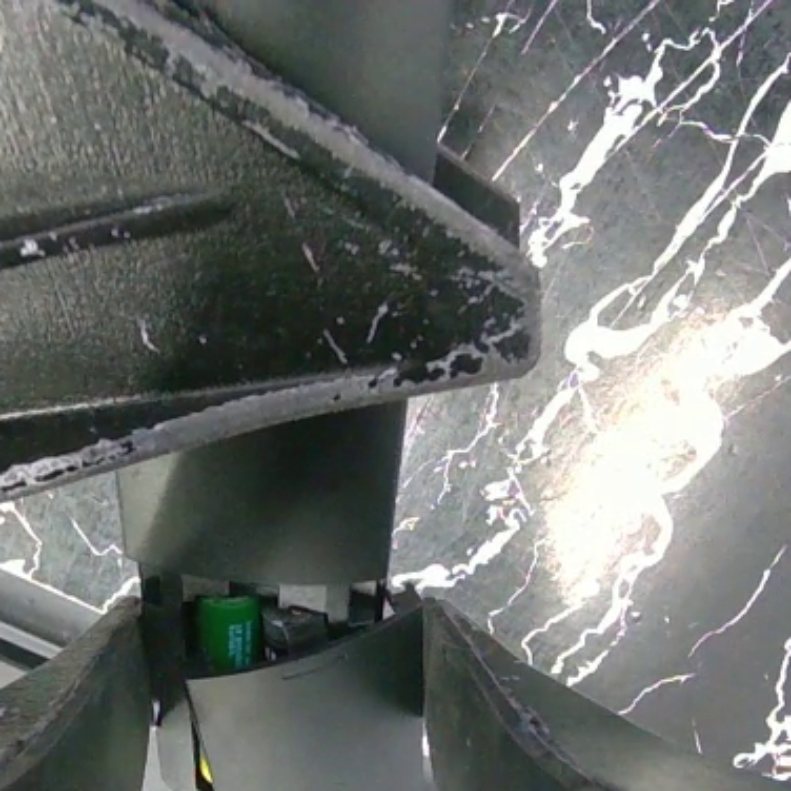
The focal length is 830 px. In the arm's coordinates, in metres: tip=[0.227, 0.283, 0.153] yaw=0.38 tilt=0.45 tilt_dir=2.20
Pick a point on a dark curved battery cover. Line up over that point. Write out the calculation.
Dark curved battery cover: at (314, 737)
Going straight down, the gripper lands at: (290, 621)
Gap right in the image ≈ 0.007 m
Gap up in the image ≈ -0.006 m
Image right, in the arm's axes = (cos(yaw), sin(yaw)) = (cos(0.38), sin(0.38)) = (0.929, 0.371)
Image up, in the arm's axes = (-sin(yaw), cos(yaw)) = (-0.371, 0.929)
Move = gap right × image right + gap up × image up = 0.007 × (0.929, 0.371) + (-0.006) × (-0.371, 0.929) = (0.009, -0.003) m
New position = tip + move = (0.227, 0.283) + (0.009, -0.003) = (0.236, 0.280) m
Distance to move = √(0.009² + (-0.003)²) = 0.009 m
Lined up before the move (within 0.02 m)? 0.009 < 0.02, so yes
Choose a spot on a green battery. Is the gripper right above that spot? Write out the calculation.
Green battery: at (226, 623)
Going straight down, the gripper lands at: (290, 621)
Gap right in the image ≈ -0.007 m
Gap up in the image ≈ 0.012 m
Image right, in the arm's axes = (cos(yaw), sin(yaw)) = (cos(0.38), sin(0.38)) = (0.929, 0.371)
Image up, in the arm's axes = (-sin(yaw), cos(yaw)) = (-0.371, 0.929)
Move = gap right × image right + gap up × image up = -0.007 × (0.929, 0.371) + 0.012 × (-0.371, 0.929) = (-0.011, 0.009) m
New position = tip + move = (0.227, 0.283) + (-0.011, 0.009) = (0.216, 0.292) m
Distance to move = √((-0.011)² + 0.009²) = 0.014 m
Lined up (within 0.02 m)? 0.014 < 0.02, so yes
